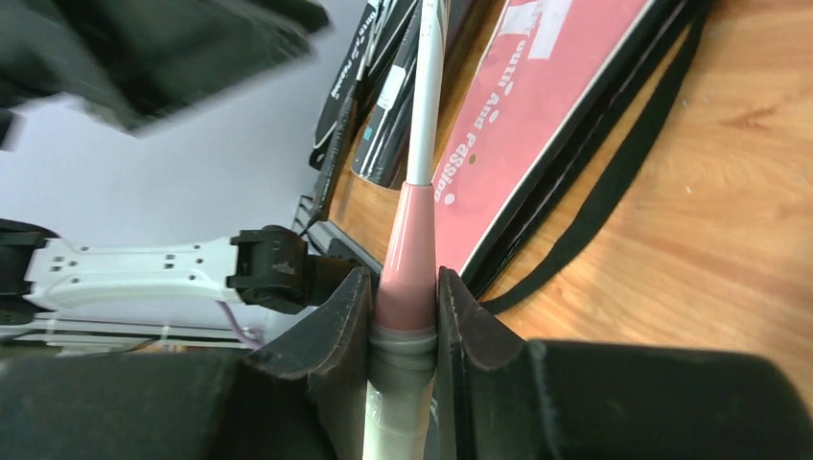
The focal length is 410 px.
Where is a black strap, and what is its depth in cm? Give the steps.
Pixel: (619, 174)
Endpoints: (508, 309), (687, 70)
Apparent span = sqrt((687 - 508)^2 + (309 - 70)^2) = 299 px
Physical span ≈ 19.3 cm
Depth = focal length * physical span / apparent span = 410 * 19.3 / 299 = 26.5 cm
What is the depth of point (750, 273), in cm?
19.9
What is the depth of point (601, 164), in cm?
27.8
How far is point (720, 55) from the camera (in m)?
0.23
